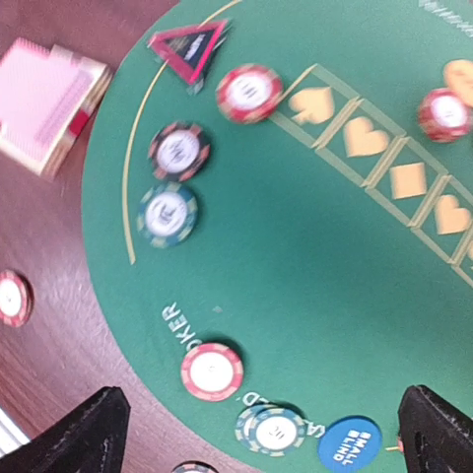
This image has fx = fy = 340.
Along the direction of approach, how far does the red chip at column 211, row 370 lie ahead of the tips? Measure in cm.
About 8.8 centimetres, forward only.
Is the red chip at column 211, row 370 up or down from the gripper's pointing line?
To aim directly at the red chip at column 211, row 370, the end effector must shift, in its own frame, down.
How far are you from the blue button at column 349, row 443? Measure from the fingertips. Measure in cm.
I'd put it at 16.3 centimetres.
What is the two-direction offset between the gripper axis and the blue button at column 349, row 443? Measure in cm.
Aligning the claw with the blue button at column 349, row 443 in the end effector's frame takes 6.4 centimetres to the right and 13.5 centimetres down.
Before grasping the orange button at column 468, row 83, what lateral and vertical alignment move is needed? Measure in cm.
Just 18.4 centimetres to the right and 11.5 centimetres up.
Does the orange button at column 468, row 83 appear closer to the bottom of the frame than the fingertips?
No.
